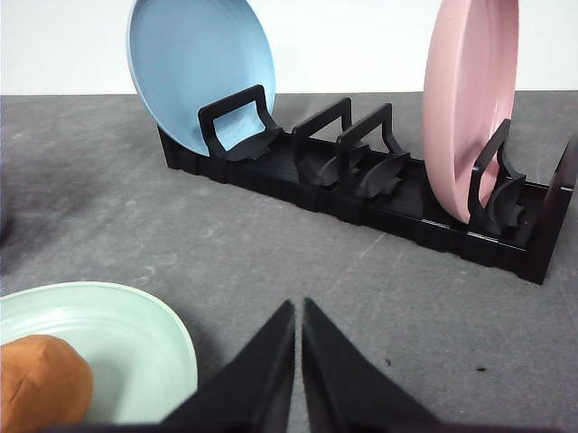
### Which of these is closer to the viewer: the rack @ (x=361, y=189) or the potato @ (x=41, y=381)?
When the rack @ (x=361, y=189) and the potato @ (x=41, y=381) are compared by distance to the camera, the closer is the potato.

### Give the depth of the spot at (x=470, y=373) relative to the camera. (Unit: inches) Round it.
Seen from the camera, the spot at (x=470, y=373) lies at a depth of 9 inches.

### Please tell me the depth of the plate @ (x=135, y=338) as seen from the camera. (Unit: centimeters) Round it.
Along the camera's viewing axis, the plate @ (x=135, y=338) is 26 centimeters out.

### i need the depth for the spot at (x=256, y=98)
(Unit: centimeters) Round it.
In this image, the depth of the spot at (x=256, y=98) is roughly 49 centimeters.

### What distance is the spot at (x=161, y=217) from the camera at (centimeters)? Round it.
The spot at (x=161, y=217) appears at a camera distance of 40 centimeters.

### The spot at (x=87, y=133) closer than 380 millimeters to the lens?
no

